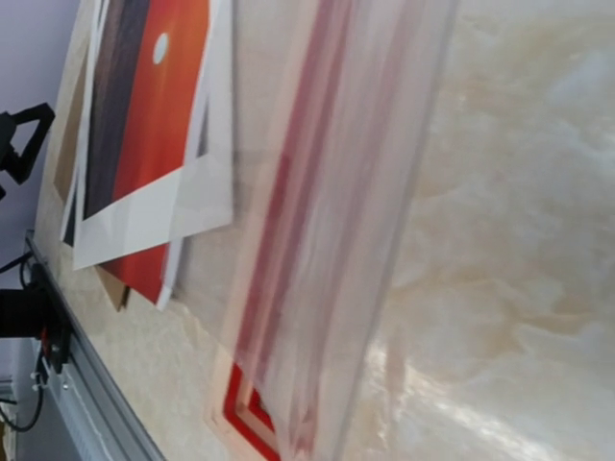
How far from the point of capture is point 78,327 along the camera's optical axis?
0.507m

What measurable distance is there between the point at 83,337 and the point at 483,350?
0.445m

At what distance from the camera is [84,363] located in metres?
0.486

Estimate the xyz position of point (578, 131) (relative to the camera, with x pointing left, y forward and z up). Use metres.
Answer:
(-0.091, 0.148, 0.033)

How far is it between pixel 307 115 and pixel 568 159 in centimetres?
13.3

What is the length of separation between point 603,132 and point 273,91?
0.177 meters

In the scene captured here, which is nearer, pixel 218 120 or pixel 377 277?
pixel 377 277

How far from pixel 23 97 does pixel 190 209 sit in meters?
0.537

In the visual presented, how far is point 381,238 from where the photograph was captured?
0.207 meters

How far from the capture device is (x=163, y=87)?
1.216 ft

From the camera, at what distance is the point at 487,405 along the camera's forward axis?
0.165 m

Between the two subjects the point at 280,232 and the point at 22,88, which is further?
the point at 22,88

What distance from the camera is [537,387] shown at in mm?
152

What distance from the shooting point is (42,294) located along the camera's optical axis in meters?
0.584

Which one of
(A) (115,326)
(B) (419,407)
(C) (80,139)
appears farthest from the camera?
(C) (80,139)

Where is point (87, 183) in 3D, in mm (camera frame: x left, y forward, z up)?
(229, 496, 50)

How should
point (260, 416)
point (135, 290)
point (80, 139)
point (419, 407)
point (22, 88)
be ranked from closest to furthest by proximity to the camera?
point (419, 407), point (260, 416), point (135, 290), point (80, 139), point (22, 88)

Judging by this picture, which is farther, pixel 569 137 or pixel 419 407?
pixel 419 407

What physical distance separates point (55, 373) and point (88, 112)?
320 millimetres

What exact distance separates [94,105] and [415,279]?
44.8 centimetres

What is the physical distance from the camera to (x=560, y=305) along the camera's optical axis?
149 millimetres

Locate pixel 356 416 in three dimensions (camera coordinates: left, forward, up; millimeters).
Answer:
(-24, 210, -83)

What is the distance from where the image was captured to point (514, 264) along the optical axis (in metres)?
0.162
